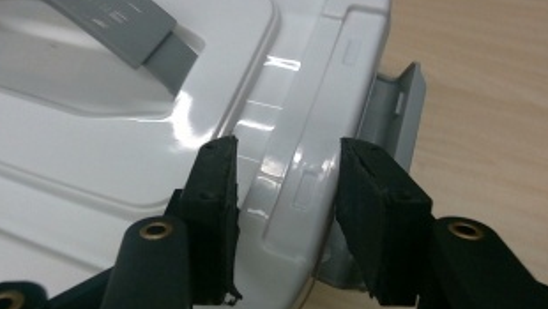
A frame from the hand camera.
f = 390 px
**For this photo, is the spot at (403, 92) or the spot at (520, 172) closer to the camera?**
The spot at (403, 92)

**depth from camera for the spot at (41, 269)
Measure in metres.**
0.107 m

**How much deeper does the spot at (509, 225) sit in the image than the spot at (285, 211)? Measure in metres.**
0.135 m

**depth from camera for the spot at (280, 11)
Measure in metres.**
0.156 m

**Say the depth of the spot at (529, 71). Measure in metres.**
0.280 m

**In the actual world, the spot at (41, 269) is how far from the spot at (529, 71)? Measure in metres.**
0.317 m

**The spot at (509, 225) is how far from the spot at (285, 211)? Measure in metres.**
0.193 m

